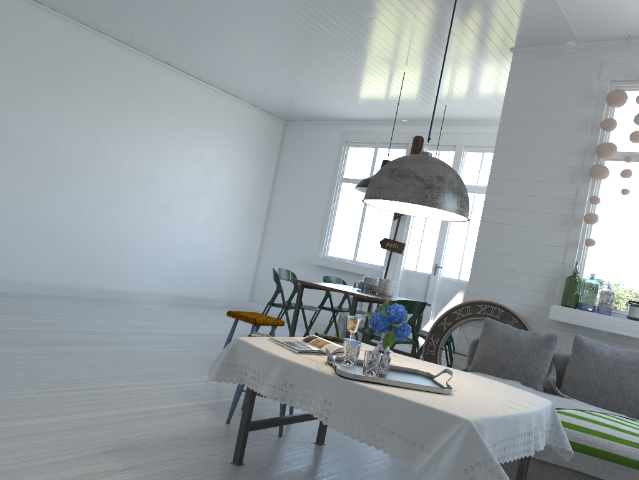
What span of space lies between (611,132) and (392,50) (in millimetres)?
2499

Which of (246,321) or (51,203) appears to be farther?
(51,203)

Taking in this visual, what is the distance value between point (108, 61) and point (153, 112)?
0.96 m

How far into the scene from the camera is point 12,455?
2683 millimetres

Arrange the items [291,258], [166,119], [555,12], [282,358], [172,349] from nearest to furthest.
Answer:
[282,358] → [555,12] → [172,349] → [166,119] → [291,258]

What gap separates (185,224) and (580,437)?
7083 mm

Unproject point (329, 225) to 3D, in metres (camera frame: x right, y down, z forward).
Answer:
(0.17, -0.44, 9.75)

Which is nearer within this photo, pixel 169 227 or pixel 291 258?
pixel 169 227

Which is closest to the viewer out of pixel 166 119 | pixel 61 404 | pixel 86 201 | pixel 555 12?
pixel 61 404

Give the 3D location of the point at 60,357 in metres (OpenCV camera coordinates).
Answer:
(-2.14, 0.89, 4.57)

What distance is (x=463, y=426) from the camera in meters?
2.22

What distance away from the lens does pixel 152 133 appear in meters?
8.49

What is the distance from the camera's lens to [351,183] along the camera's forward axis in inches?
379

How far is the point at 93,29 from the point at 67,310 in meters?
3.82

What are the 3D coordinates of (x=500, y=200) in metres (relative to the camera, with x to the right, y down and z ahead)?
(1.79, -0.49, 5.49)

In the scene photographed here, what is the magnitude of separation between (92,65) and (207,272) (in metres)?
3.79

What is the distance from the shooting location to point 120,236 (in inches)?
327

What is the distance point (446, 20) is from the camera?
526 cm

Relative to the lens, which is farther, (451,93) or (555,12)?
(451,93)

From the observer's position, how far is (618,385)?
4.14 meters

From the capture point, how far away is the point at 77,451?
2872mm

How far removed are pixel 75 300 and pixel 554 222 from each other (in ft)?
19.9

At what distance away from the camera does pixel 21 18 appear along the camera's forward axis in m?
6.84
